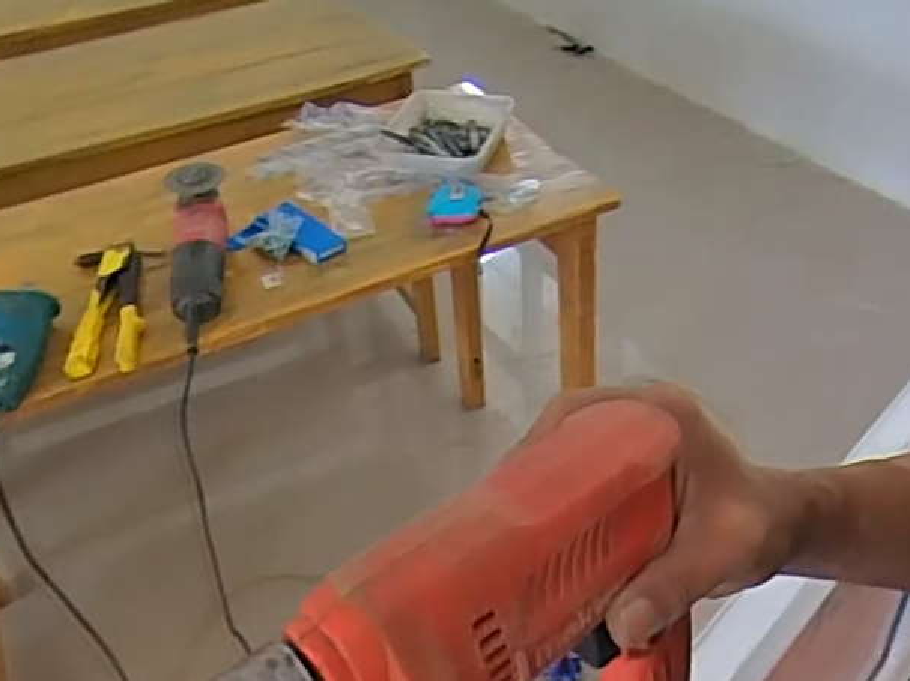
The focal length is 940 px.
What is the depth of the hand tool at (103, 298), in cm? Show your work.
Edge pixels: (117, 243), (86, 376)
Real size across the view ≈ 16.9 cm
Size in pixels = √((117 − 86)² + (376 − 243)²) = 137 px
Distance from the camera = focal length × real size ÷ size in pixels = 940 × 16.9 ÷ 137 = 116.0 cm
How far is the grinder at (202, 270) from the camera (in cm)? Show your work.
Edge pixels: (188, 163), (194, 356)
Real size across the view ≈ 24.1 cm
Size in pixels = √((194 − 188)² + (356 − 163)²) = 193 px
Distance from the camera = focal length × real size ÷ size in pixels = 940 × 24.1 ÷ 193 = 117.4 cm
